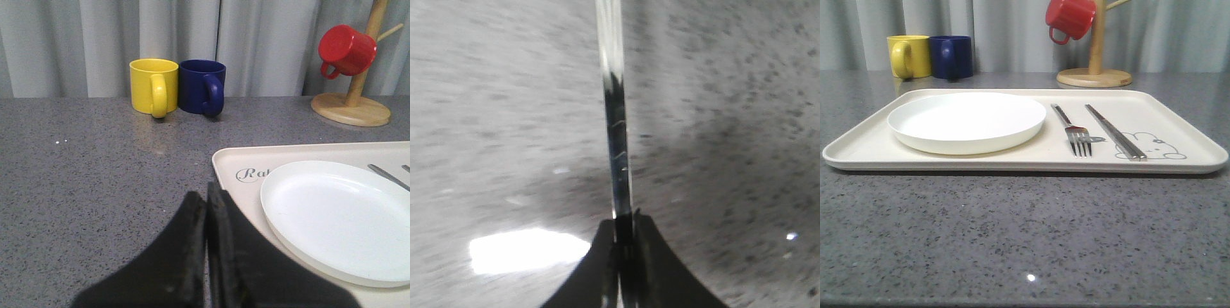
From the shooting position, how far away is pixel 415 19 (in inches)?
5.91

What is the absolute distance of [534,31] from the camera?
0.475ft

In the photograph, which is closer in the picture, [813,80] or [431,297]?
[813,80]

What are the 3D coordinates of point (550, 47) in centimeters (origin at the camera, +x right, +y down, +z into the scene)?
(-2.7, -4.4, 14.5)

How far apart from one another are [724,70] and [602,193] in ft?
0.231

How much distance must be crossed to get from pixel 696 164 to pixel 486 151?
0.292ft

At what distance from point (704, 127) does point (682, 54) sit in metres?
0.030

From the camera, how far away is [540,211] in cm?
15.0

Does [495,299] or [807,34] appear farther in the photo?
[495,299]

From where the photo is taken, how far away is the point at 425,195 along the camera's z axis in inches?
6.13

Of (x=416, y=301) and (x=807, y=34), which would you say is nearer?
(x=807, y=34)

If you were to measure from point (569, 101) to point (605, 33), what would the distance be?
0.138 ft

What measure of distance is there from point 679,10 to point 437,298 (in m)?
0.162

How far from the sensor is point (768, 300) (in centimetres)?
14.2

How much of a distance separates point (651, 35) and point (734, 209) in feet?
0.256

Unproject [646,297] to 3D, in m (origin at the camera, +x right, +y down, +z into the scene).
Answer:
(0.006, 0.029, 0.071)

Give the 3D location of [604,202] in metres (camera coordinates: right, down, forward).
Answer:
(-0.004, 0.020, 0.147)

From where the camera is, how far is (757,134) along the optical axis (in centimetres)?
13.8

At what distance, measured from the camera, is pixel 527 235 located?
151 millimetres

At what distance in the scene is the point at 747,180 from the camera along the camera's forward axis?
0.457 ft

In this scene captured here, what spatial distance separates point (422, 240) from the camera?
0.516 feet
